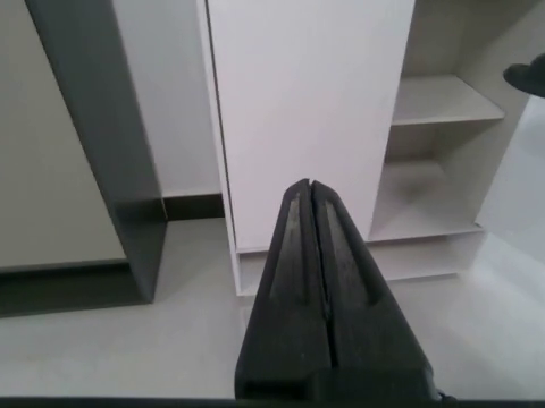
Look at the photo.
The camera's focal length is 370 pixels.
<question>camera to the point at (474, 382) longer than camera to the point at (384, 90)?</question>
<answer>Yes</answer>
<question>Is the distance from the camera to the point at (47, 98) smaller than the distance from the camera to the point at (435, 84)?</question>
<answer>Yes</answer>
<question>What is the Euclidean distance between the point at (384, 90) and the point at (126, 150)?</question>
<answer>43.9 centimetres</answer>
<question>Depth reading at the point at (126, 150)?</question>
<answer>65.2 centimetres</answer>
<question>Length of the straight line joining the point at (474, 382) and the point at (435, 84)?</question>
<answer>54.4 centimetres</answer>
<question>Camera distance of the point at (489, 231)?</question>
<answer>67.2 centimetres</answer>
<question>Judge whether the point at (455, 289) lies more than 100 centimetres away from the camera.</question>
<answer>No</answer>
